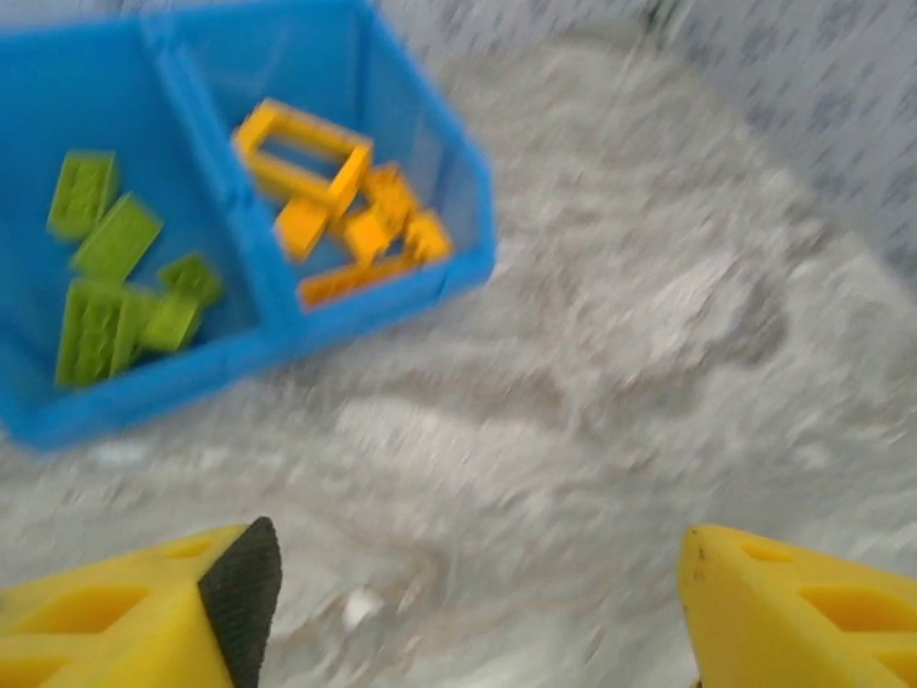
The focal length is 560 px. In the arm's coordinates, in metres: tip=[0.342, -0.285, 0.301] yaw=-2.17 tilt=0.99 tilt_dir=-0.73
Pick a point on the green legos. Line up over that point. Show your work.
Green legos: at (108, 294)
Where the gripper would land: (382, 637)
Error right in the image ≈ -0.176 m
Error up in the image ≈ 0.168 m
Image right, in the arm's axes = (cos(yaw), sin(yaw)) = (cos(-2.17), sin(-2.17)) = (-0.564, -0.826)
Image up, in the arm's axes = (-sin(yaw), cos(yaw)) = (0.826, -0.564)
Move = error right × image right + error up × image up = -0.176 × (-0.564, -0.826) + 0.168 × (0.826, -0.564) = (0.238, 0.051) m
Goal = tip + move = (0.342, -0.285) + (0.238, 0.051) = (0.580, -0.234) m
Distance to move = √(0.238² + 0.051²) = 0.243 m
Lined up before the move (within 0.02 m)? 0.243 ≥ 0.02, so no
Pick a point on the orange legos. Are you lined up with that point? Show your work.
Orange legos: at (380, 215)
Where the gripper would land: (382, 637)
Error right in the image ≈ -0.028 m
Error up in the image ≈ 0.292 m
Image right, in the arm's axes = (cos(yaw), sin(yaw)) = (cos(-2.17), sin(-2.17)) = (-0.564, -0.826)
Image up, in the arm's axes = (-sin(yaw), cos(yaw)) = (0.826, -0.564)
Move = error right × image right + error up × image up = -0.028 × (-0.564, -0.826) + 0.292 × (0.826, -0.564) = (0.257, -0.142) m
Goal = tip + move = (0.342, -0.285) + (0.257, -0.142) = (0.599, -0.427) m
Distance to move = √(0.257² + (-0.142)²) = 0.294 m
Lined up (within 0.02 m)? 0.294 ≥ 0.02, so no
